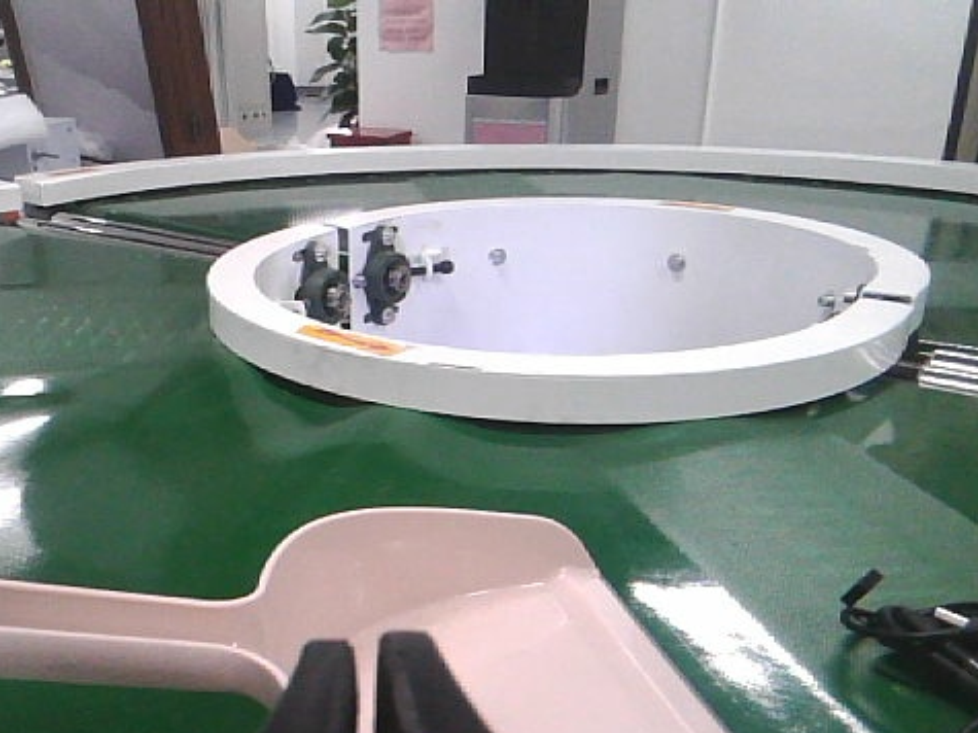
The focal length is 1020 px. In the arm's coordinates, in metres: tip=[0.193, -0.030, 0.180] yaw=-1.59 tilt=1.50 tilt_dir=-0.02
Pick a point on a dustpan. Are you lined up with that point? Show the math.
Dustpan: at (596, 682)
Spot straight below the gripper: (359, 707)
Gap right in the image ≈ 0.085 m
Gap up in the image ≈ 0.215 m
Image right, in the arm's axes = (cos(yaw), sin(yaw)) = (cos(-1.59), sin(-1.59)) = (-0.019, -1.000)
Image up, in the arm's axes = (-sin(yaw), cos(yaw)) = (1.000, -0.019)
Move = gap right × image right + gap up × image up = 0.085 × (-0.019, -1.000) + 0.215 × (1.000, -0.019) = (0.213, -0.089) m
Target = tip + move = (0.193, -0.030) + (0.213, -0.089) = (0.406, -0.119) m
Length of the move = √(0.213² + (-0.089)²) = 0.231 m
Lined up (within 0.02 m)? 0.231 ≥ 0.02, so no
